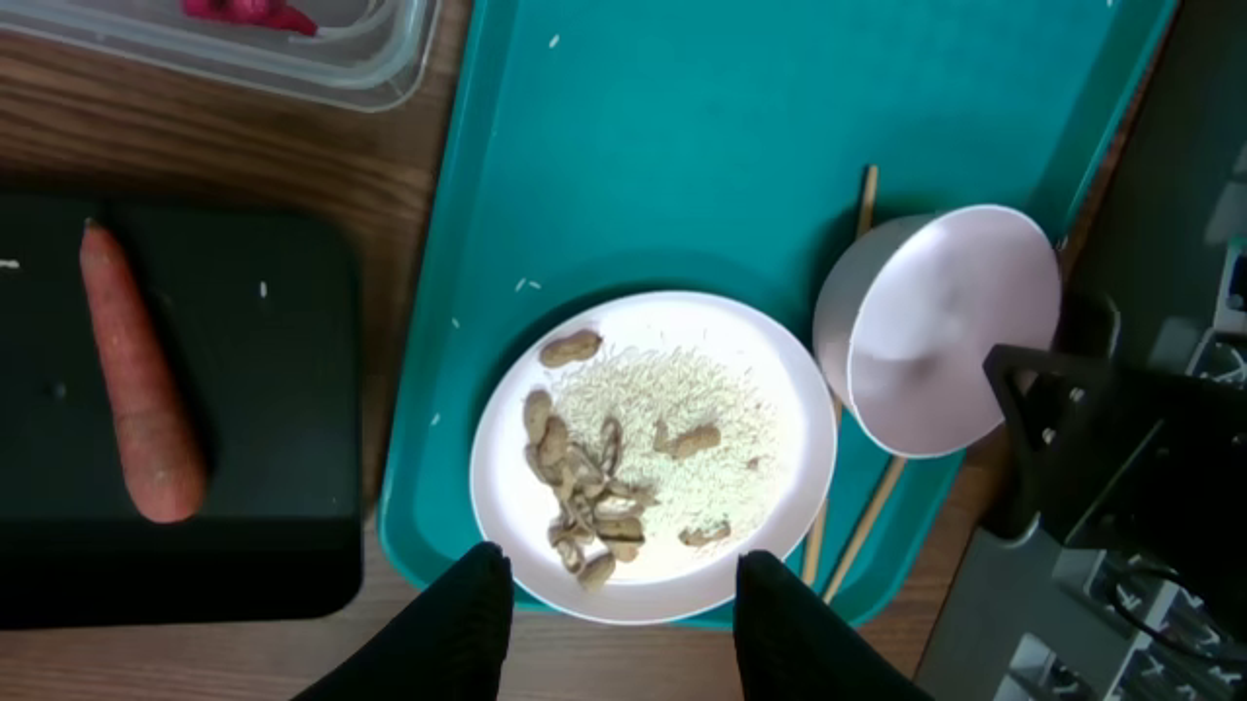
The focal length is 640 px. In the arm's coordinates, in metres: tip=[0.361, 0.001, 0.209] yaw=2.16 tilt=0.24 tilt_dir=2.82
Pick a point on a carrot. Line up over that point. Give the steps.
Carrot: at (158, 446)
Where the gripper would land: (536, 286)
Error right in the image ≈ -0.161 m
Error up in the image ≈ -0.059 m
Image right, in the arm's axes = (cos(yaw), sin(yaw)) = (cos(2.16), sin(2.16)) = (-0.556, 0.831)
Image up, in the arm's axes = (-sin(yaw), cos(yaw)) = (-0.831, -0.556)
Move = error right * image right + error up * image up = -0.161 * (-0.556, 0.831) + (-0.059) * (-0.831, -0.556) = (0.139, -0.101) m
Goal = tip + move = (0.361, 0.001) + (0.139, -0.101) = (0.500, -0.100) m
Length of the move = sqrt(0.139^2 + (-0.101)^2) = 0.172 m
Lined up before moving (within 0.02 m)? 0.172 >= 0.02, so no
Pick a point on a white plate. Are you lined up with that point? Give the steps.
White plate: at (665, 320)
Where the gripper would land: (536, 286)
Error right in the image ≈ 0.060 m
Error up in the image ≈ -0.018 m
Image right, in the arm's axes = (cos(yaw), sin(yaw)) = (cos(2.16), sin(2.16)) = (-0.556, 0.831)
Image up, in the arm's axes = (-sin(yaw), cos(yaw)) = (-0.831, -0.556)
Move = error right * image right + error up * image up = 0.060 * (-0.556, 0.831) + (-0.018) * (-0.831, -0.556) = (-0.018, 0.060) m
Goal = tip + move = (0.361, 0.001) + (-0.018, 0.060) = (0.343, 0.061) m
Length of the move = sqrt((-0.018)^2 + 0.060^2) = 0.063 m
Lined up (within 0.02 m)? 0.063 >= 0.02, so no
